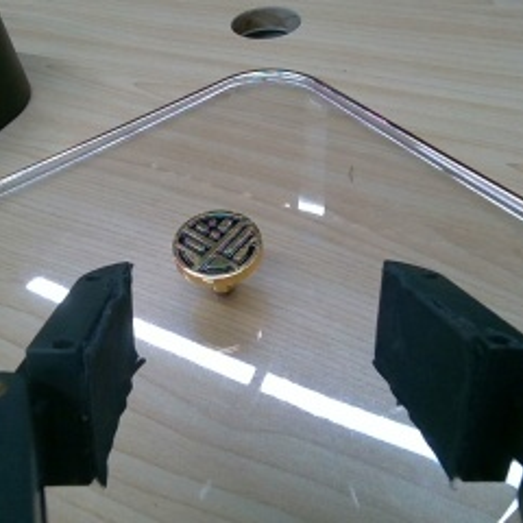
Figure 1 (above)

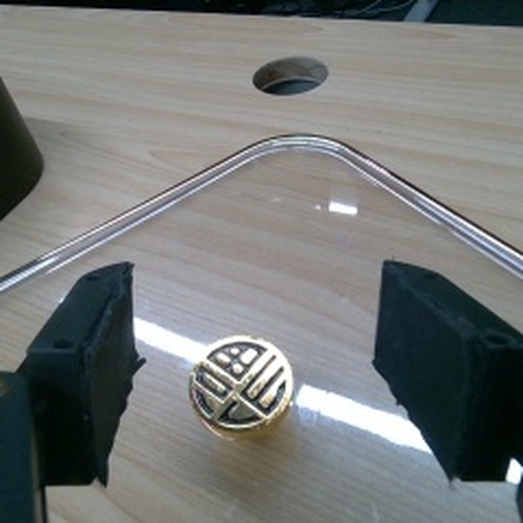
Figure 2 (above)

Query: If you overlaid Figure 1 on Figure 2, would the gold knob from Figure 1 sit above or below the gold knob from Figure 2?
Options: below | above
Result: above
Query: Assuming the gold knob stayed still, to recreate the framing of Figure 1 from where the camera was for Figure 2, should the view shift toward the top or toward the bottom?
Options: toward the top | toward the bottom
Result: toward the bottom
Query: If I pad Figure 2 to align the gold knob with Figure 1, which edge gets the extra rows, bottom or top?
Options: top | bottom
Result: bottom
